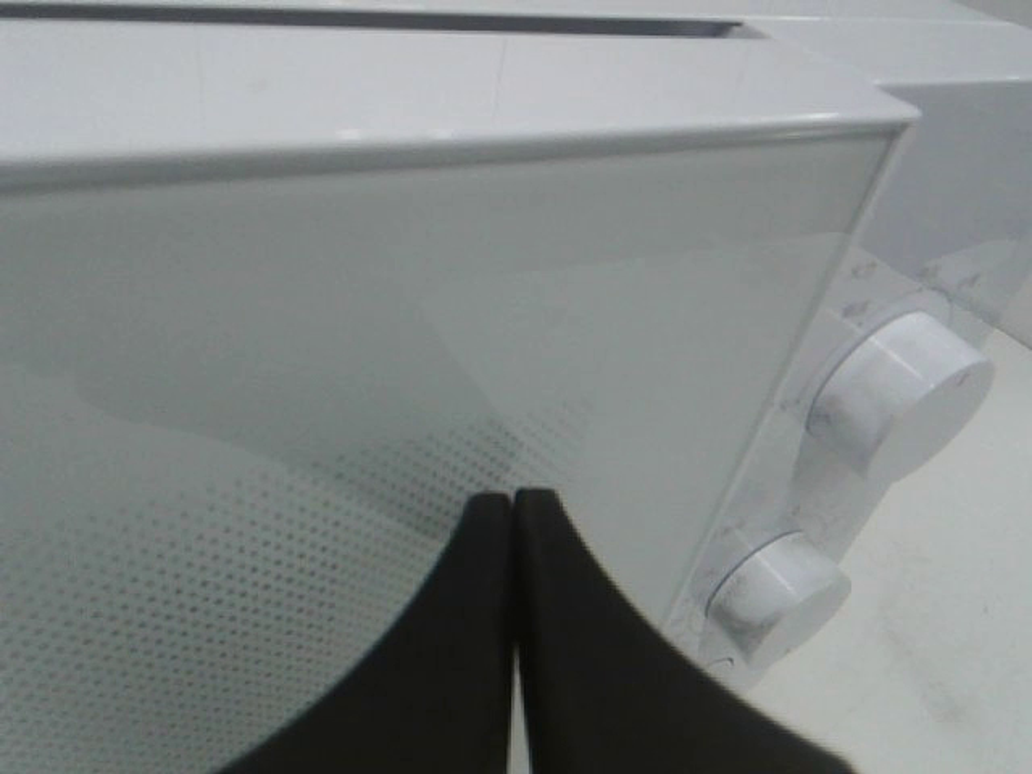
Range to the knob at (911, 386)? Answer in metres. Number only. 0.162
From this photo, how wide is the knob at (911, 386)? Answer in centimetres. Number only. 3.4
